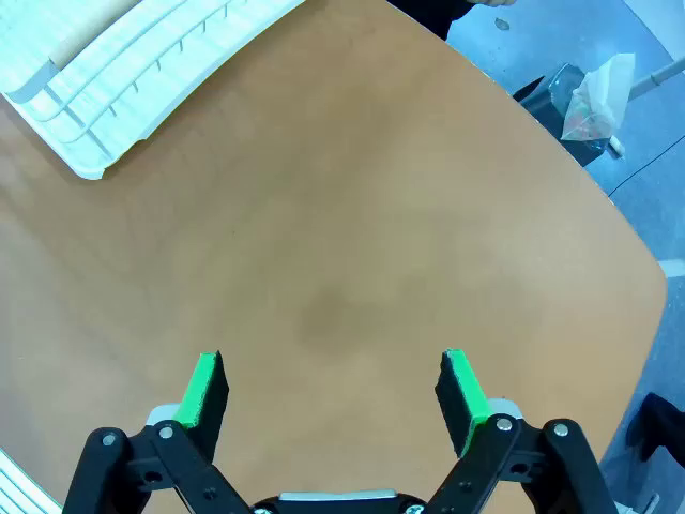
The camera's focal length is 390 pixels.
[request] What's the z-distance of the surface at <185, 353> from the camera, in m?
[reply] 0.283 m from the camera.
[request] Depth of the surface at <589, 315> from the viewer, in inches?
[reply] Estimated at 13.6 in.
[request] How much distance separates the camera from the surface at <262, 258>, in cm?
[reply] I'd estimate 30.3 cm.
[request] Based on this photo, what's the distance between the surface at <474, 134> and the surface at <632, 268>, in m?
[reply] About 0.249 m, straight-line.
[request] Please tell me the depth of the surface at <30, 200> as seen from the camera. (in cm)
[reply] I'd estimate 27.4 cm.
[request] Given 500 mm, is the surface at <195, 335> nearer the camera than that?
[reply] yes
